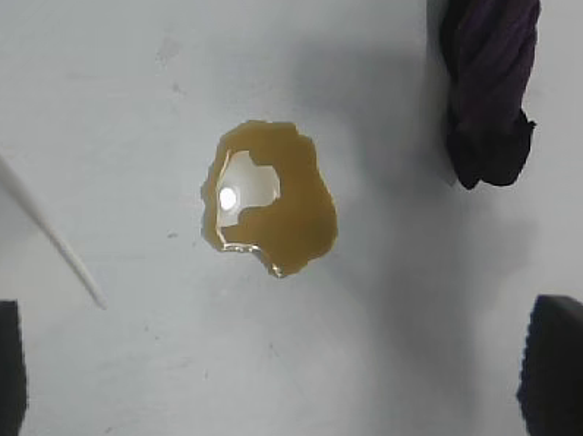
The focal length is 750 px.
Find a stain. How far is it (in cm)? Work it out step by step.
Pixel: (264, 192)
Edge pixels: (268, 123), (268, 269)
Size in the image = 269 - 123 = 146 px
Physical size: about 6.8 cm
Depth = focal length * physical size / size in the image = 750 * 6.8 / 146 = 34.9 cm
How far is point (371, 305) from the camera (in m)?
0.393
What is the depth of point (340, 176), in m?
0.378
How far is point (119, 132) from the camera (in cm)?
30.4
